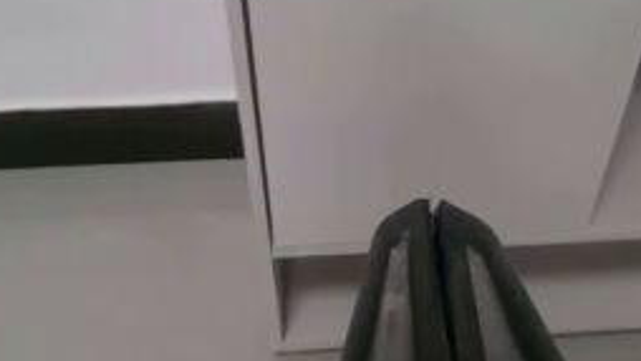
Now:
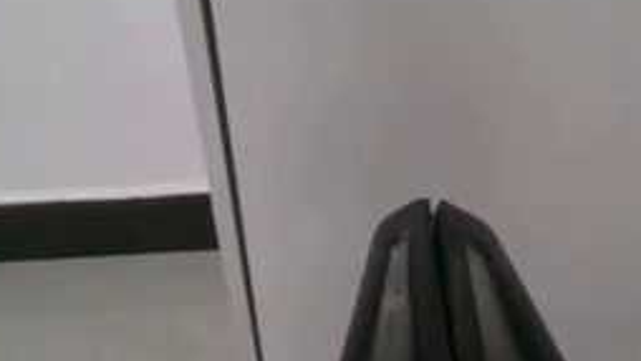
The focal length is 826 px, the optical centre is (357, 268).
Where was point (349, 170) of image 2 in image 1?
[343, 9]
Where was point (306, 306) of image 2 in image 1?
[309, 143]
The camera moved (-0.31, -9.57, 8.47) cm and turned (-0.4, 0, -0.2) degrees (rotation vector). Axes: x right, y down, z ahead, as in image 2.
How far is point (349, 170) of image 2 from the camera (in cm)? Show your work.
In image 1: (343, 9)
Lens distortion: small
Corrected for the turn = (343, 9) rotated by (0.4, 0, 0.2) degrees = (344, 3)
Disparity in y = 3 - 170 = -167 px
Pixels from centre = 3 - 268 = -265 px
Depth = (focal length · move down - pixels from centre · move ahead) / disparity = (826 · (-9.57) - (-265) · 8.47) / (-167) = (-7904.82 - (-2244.55)) / (-167) = -5660.27 / (-167) = 33.9 cm
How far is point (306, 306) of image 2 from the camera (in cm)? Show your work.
In image 1: (309, 143)
Lens distortion: small
Corrected for the turn = (309, 143) rotated by (0.4, 0, 0.2) degrees = (309, 137)
Disparity in y = 137 - 306 = -169 px
Pixels from centre = 137 - 268 = -131 px
Depth = (focal length · move down - pixels from centre · move ahead) / disparity = (826 · (-9.57) - (-131) · 8.47) / (-169) = (-7904.82 - (-1109.57)) / (-169) = -6795.25 / (-169) = 40.2 cm
